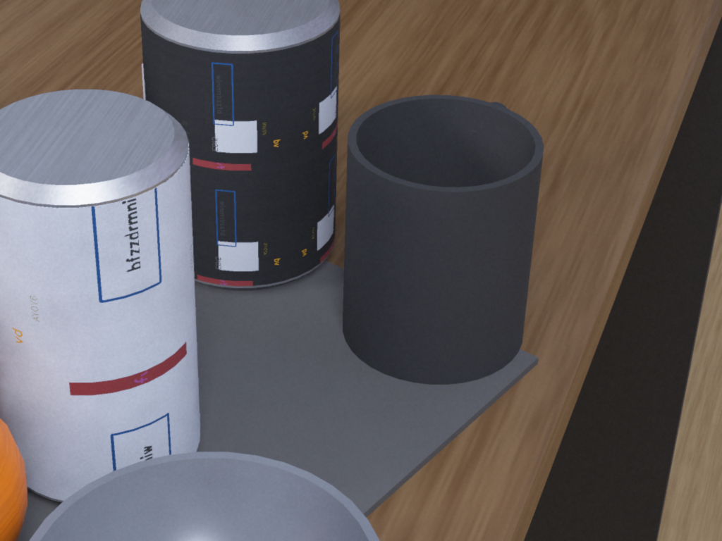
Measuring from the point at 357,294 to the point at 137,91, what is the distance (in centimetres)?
23.8

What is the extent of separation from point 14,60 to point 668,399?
68.8 cm

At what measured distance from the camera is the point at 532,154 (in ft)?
1.777

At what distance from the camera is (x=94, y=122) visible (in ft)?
1.504

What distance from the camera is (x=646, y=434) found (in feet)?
4.218

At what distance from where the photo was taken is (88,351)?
17.96 inches

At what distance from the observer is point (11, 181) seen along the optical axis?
16.95 inches

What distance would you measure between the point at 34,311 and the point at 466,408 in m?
0.168

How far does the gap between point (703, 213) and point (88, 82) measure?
569mm

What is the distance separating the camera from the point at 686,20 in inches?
32.56

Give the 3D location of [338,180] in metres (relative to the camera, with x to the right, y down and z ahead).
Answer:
(-0.010, -0.040, 0.677)

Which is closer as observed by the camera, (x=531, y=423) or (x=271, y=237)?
(x=531, y=423)

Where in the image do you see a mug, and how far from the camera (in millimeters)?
(439, 242), 519 millimeters

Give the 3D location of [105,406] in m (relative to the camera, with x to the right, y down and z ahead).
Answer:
(-0.079, 0.042, 0.469)

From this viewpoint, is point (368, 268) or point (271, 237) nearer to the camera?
point (368, 268)

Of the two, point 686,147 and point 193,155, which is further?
point 686,147

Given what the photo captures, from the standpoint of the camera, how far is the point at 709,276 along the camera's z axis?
2.075 metres

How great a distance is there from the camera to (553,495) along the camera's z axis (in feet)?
4.451
